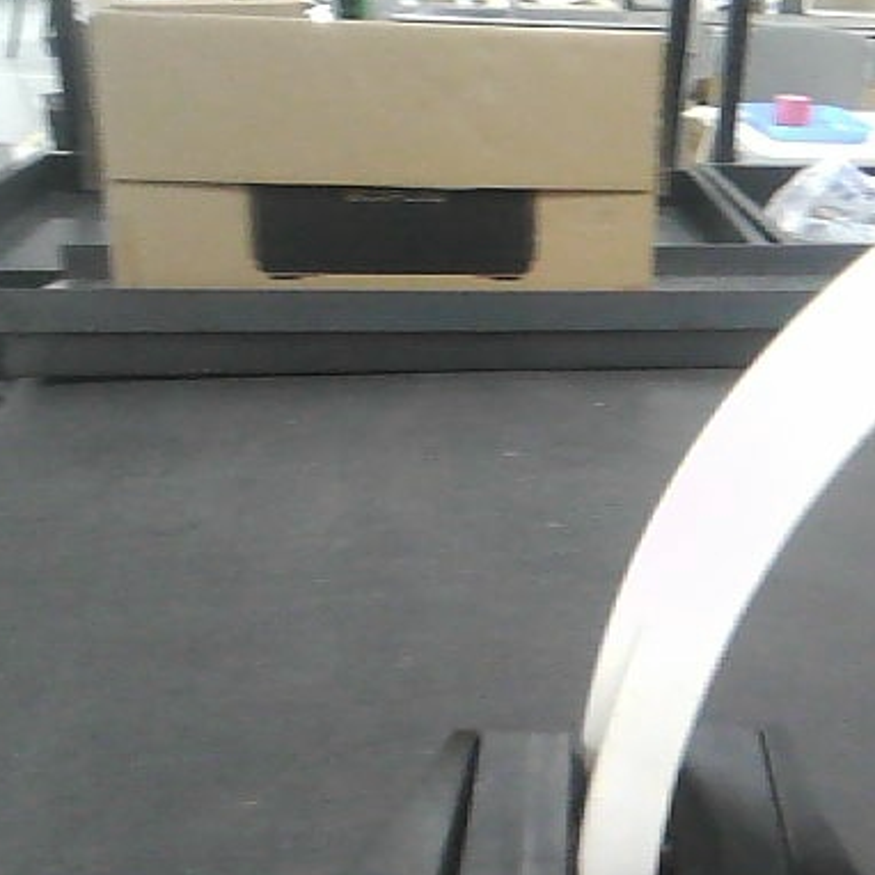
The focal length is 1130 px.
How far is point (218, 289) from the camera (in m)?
0.939
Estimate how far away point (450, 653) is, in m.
0.657
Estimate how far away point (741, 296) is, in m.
1.002
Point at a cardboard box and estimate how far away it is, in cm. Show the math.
Position in the image: (285, 154)
Endpoints: (103, 149), (655, 163)
Apparent span = √((655 - 103)² + (163 - 149)²) = 552 px
True span ≈ 44.4 cm
Depth = focal length × true span / apparent span = 1130 × 44.4 / 552 = 90.9 cm
